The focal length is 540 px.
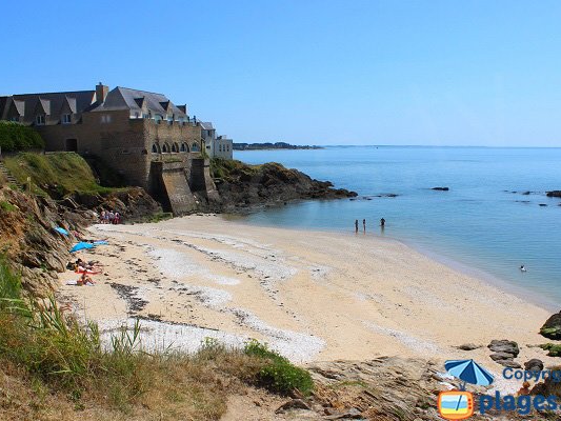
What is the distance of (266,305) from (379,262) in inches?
394

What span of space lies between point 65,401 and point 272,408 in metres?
2.77

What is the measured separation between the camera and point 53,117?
39256mm

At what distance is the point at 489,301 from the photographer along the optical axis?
19.5 meters

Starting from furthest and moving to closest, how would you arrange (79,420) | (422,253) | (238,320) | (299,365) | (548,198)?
(548,198)
(422,253)
(238,320)
(299,365)
(79,420)

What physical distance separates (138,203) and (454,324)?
24.6m

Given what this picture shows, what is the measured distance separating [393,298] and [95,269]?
1076cm

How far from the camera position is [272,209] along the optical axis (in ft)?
152

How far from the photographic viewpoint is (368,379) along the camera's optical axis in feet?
31.4

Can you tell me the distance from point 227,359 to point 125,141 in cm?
3126

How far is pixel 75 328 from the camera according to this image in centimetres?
721

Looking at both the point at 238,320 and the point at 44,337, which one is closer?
the point at 44,337

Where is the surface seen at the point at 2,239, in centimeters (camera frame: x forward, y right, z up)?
(1710, -894, -93)

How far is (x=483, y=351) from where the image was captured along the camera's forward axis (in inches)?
558

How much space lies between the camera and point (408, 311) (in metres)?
17.8

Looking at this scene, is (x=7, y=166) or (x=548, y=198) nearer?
(x=7, y=166)

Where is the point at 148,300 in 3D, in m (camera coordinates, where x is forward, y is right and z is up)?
(16.32, -4.02, -2.75)

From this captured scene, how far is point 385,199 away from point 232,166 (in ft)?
55.4

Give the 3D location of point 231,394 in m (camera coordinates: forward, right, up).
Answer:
(7.84, -0.73, -2.69)

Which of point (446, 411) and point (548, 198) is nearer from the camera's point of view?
point (446, 411)

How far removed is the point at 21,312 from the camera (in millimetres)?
7412

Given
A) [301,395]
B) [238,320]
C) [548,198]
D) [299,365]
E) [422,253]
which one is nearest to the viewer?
[301,395]

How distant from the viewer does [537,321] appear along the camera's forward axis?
17.3 m
